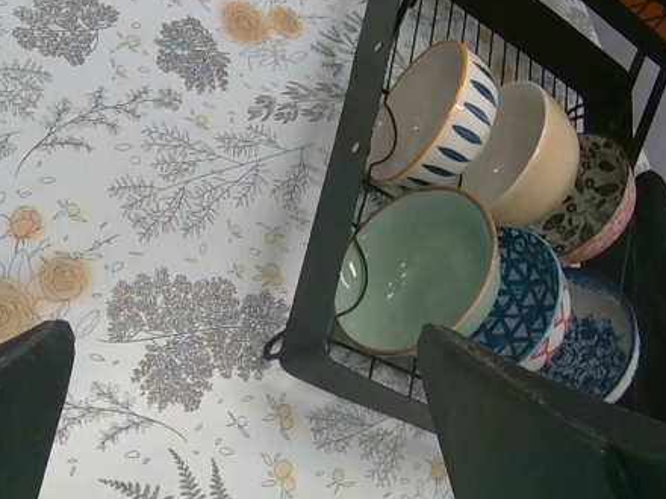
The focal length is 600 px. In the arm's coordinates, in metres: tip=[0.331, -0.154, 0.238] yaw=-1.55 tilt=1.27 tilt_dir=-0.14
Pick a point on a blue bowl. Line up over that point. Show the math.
Blue bowl: pixel (597, 357)
Where the gripper would land: (65, 412)
Offset right in the picture ≈ 0.350 m
Offset up in the picture ≈ 0.051 m
Picture right, in the arm's axes = (cos(yaw), sin(yaw)) = (cos(-1.55), sin(-1.55)) = (0.021, -1.000)
Picture up, in the arm's axes = (-sin(yaw), cos(yaw)) = (1.000, 0.021)
Move = offset right × picture right + offset up × picture up = 0.350 × (0.021, -1.000) + 0.051 × (1.000, 0.021) = (0.058, -0.349) m
New position = tip + move = (0.331, -0.154) + (0.058, -0.349) = (0.389, -0.503) m
Distance to move = √(0.058² + (-0.349)²) = 0.354 m
Lined up before the move (within 0.02 m)? 0.354 ≥ 0.02, so no
